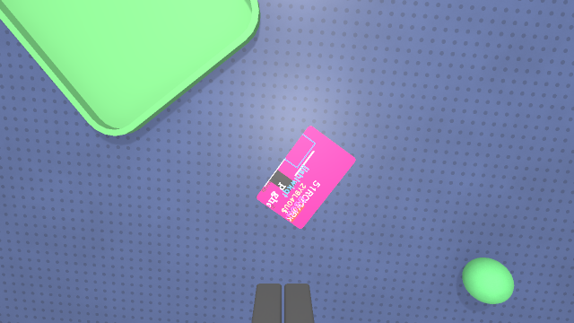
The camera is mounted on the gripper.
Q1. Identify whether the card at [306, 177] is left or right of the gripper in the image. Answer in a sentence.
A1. Relative to the gripper, the card at [306, 177] is on the right.

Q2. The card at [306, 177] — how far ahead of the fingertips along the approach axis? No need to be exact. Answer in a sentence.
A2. The fingertips would come level with the card at [306, 177] after a forward move of 7 in.

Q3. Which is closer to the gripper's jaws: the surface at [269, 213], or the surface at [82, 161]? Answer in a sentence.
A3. Comparing the surface at [269, 213] with the surface at [82, 161], the fingertips are nearer to the surface at [269, 213].

